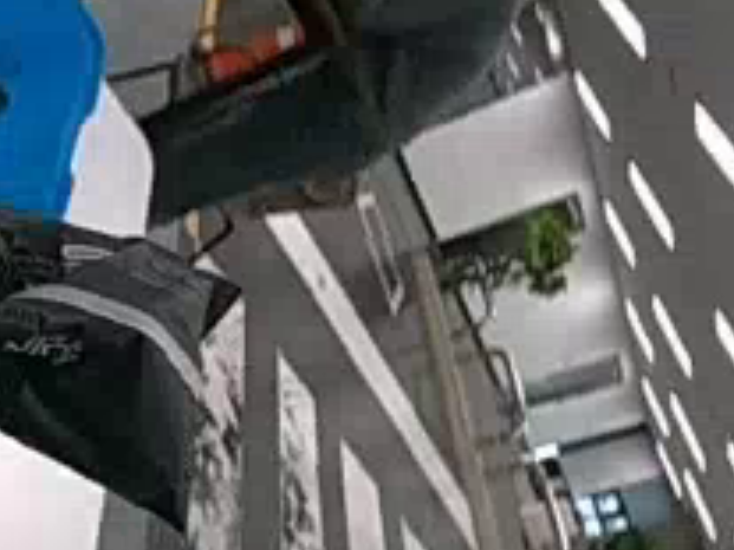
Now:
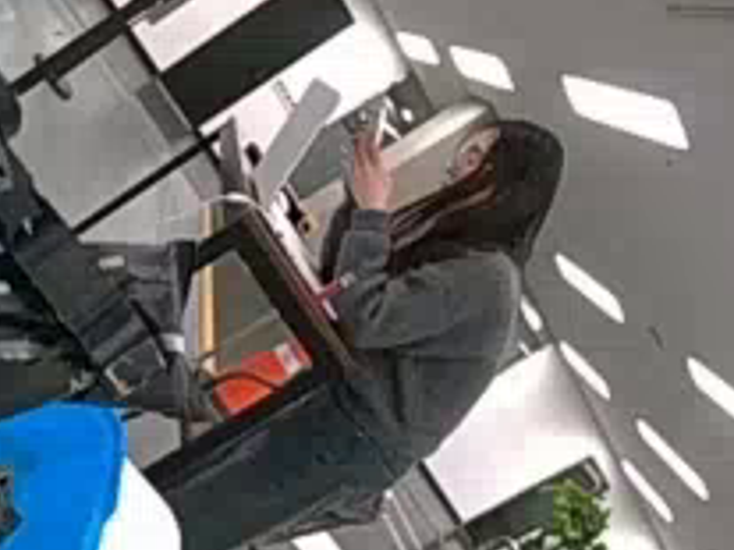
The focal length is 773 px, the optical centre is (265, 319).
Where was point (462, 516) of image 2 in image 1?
[439, 234]
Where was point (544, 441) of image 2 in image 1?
[534, 172]
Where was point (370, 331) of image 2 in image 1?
[367, 11]
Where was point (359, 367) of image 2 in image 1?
[351, 48]
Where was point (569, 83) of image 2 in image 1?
out of view
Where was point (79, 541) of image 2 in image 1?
[61, 126]
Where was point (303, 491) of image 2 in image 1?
[279, 161]
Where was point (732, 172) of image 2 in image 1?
out of view
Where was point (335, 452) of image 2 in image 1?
[314, 129]
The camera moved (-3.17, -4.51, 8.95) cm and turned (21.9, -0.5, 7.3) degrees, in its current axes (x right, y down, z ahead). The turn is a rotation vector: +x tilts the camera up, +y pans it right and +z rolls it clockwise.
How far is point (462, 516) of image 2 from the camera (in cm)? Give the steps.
In image 1: (439, 234)
Lens distortion: small
Corrected for the turn = (439, 234) rotated by (-21.9, 0.5, -7.3) degrees = (458, 511)
Parallax in y = 511 - 516 = -5 px, too small to triangulate
Depth by eye ≈ 717.7 cm
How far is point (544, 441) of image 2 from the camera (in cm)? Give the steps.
In image 1: (534, 172)
Lens distortion: small
Corrected for the turn = (534, 172) rotated by (-21.9, 0.5, -7.3) degrees = (538, 437)
Parallax in x = 538 - 544 = -6 px, too small to triangulate
Depth by eye ≈ 707.7 cm
